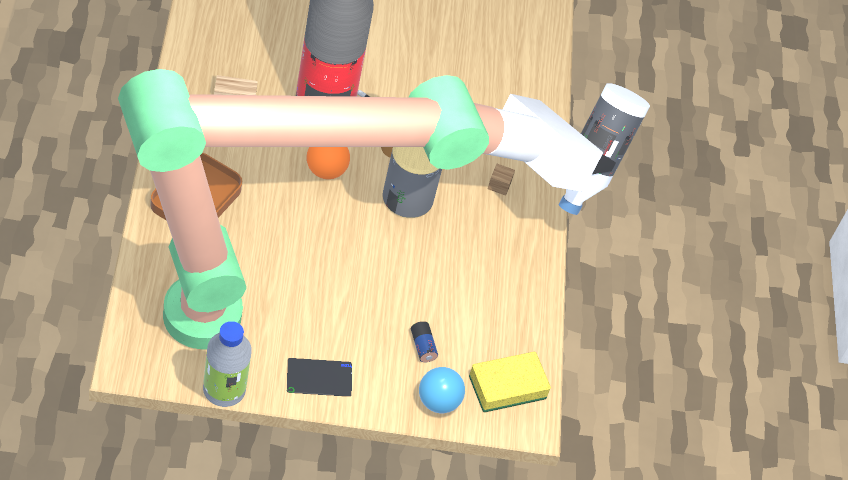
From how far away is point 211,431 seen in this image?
10.445 feet

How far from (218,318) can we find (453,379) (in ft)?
1.052

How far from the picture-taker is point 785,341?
3.488 metres

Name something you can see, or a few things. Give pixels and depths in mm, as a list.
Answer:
- sponge [509,381]: 2444 mm
- block [501,179]: 2647 mm

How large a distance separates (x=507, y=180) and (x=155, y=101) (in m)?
0.727

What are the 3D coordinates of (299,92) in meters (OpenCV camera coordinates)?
(-0.179, -0.213, 2.648)

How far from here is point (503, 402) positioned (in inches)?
95.95

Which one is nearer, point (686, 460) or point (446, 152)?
point (446, 152)

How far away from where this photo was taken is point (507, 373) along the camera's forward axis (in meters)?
2.451

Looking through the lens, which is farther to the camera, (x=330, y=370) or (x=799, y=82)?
(x=799, y=82)

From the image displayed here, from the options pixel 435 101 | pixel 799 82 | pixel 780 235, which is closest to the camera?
pixel 435 101

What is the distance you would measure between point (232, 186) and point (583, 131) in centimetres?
50.9

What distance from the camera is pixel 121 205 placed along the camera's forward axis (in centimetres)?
343.6

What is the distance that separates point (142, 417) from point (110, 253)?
0.351 meters

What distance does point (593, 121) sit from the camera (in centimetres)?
244.0

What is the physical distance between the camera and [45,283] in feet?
10.857

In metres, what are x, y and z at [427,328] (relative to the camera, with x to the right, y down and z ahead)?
(0.005, 0.119, 2.480)

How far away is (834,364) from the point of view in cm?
347.4
